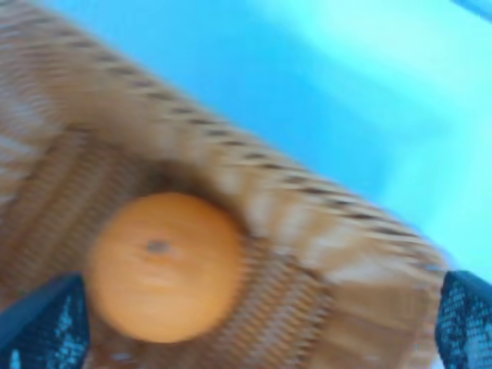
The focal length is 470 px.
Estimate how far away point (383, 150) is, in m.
0.323
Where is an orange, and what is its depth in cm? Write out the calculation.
Location: (163, 265)
Endpoints: (160, 343), (170, 193)
Size in the image = sqrt((170 - 160)**2 + (343 - 193)**2) = 150 px
Real size ~ 8.5 cm
Depth = focal length * real size / size in the image = 470 * 8.5 / 150 = 26.6 cm
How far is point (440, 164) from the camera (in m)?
0.322
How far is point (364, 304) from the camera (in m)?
0.300
